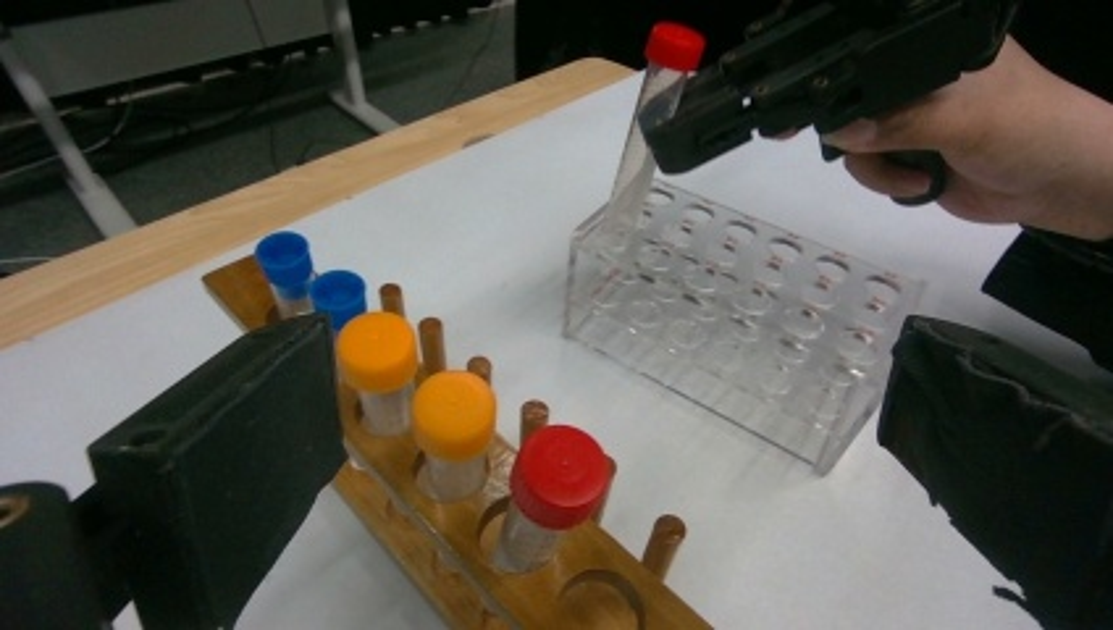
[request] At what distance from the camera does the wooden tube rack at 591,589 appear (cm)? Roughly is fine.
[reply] 15 centimetres
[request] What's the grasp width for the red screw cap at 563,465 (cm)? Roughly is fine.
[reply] 2 centimetres
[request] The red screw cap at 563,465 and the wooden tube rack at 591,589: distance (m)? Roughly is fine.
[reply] 0.05 metres
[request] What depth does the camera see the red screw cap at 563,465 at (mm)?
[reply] 121 millimetres
